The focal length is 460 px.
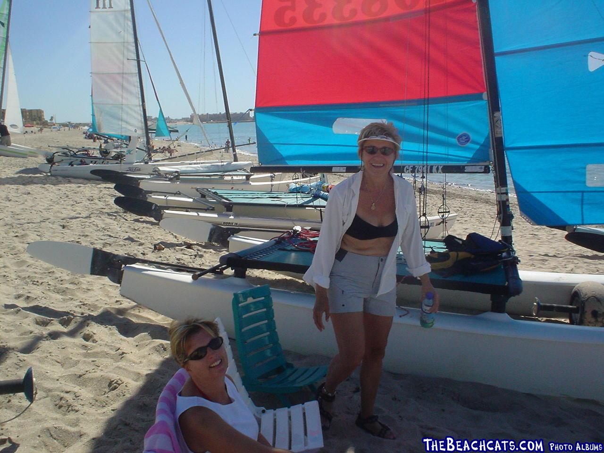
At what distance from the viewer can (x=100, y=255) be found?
385 cm

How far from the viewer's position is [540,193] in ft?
12.3

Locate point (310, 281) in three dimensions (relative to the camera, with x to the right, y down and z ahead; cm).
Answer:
(4, 25, 212)

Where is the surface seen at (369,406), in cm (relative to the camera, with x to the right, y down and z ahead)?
(33, 87, 224)

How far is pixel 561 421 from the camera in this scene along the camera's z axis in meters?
2.47

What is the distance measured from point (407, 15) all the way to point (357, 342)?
3.52m

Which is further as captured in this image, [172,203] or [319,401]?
[172,203]

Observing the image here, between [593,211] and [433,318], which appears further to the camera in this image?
[593,211]

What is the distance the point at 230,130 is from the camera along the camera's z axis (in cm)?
1284

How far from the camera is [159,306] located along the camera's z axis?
3.73 metres

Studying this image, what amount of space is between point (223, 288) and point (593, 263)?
5.01m

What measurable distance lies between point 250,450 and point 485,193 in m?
14.4

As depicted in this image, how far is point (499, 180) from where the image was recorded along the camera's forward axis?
3.52 meters

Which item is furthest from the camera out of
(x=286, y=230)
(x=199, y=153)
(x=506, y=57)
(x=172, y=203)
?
(x=199, y=153)

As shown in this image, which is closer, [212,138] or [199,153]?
[199,153]

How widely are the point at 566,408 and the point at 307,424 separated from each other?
1592mm

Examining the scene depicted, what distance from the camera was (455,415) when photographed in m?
2.49

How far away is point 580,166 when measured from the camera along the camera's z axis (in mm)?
3600

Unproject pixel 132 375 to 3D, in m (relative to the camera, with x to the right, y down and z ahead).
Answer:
(-1.01, 0.89, 2.76)

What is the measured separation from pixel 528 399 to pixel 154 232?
5341mm

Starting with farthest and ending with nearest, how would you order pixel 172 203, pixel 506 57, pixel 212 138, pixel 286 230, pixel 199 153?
pixel 212 138 > pixel 199 153 > pixel 172 203 > pixel 286 230 > pixel 506 57

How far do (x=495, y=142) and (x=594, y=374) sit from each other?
1745mm

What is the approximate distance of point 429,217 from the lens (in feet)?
23.2
